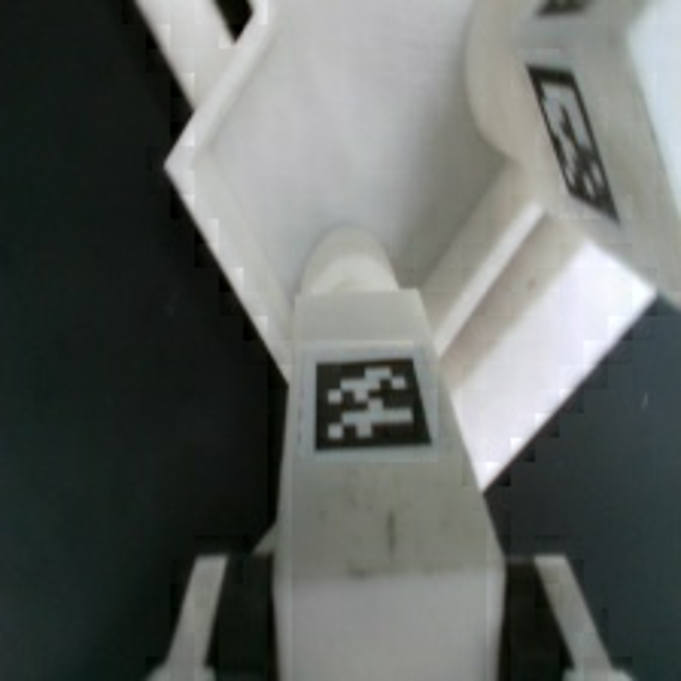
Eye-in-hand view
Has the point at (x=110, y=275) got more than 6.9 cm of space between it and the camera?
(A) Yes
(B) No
A

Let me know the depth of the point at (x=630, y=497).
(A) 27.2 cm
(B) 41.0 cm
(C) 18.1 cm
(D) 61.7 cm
C

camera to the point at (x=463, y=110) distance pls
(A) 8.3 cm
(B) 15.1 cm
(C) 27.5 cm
B

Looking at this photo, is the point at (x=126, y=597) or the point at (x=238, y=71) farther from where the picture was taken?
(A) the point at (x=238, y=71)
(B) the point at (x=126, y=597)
B

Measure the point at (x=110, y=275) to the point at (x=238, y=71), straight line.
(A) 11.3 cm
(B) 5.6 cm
B

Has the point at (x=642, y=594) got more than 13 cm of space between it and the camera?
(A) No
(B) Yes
B

